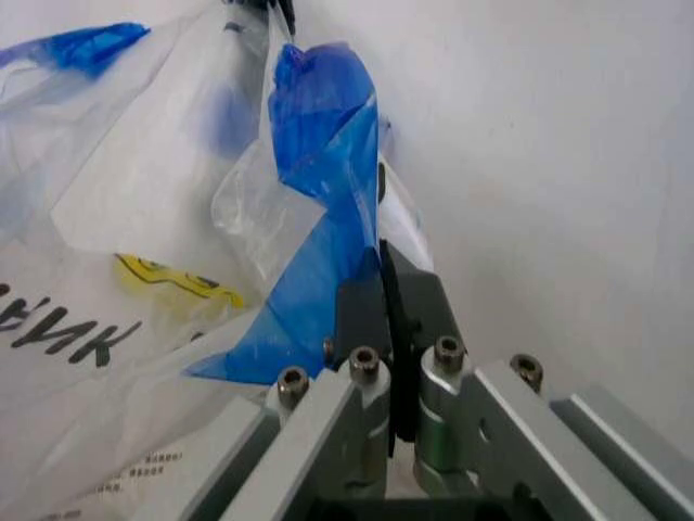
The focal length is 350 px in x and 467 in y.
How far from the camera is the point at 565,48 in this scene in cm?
37.2

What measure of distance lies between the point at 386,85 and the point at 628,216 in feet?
0.967

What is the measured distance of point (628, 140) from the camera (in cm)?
37.9

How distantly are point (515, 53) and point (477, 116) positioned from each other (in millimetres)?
61

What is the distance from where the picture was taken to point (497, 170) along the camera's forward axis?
1.352 feet

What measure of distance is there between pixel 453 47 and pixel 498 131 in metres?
0.088

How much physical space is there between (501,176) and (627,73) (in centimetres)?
14.2

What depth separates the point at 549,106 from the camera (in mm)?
387

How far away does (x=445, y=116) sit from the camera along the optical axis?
41.1cm

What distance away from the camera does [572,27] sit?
1.206 ft

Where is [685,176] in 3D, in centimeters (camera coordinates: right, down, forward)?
(36.9, -7.1, 37.5)

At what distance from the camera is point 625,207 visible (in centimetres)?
39.3

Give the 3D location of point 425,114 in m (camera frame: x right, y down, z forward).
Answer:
(0.098, -0.132, 0.414)

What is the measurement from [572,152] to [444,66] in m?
0.160

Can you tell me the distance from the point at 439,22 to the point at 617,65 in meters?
0.188

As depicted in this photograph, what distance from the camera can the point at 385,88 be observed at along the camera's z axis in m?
0.415

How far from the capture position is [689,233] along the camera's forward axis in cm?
38.4

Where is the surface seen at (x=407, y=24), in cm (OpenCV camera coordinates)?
(7.3, -20.3, 39.8)
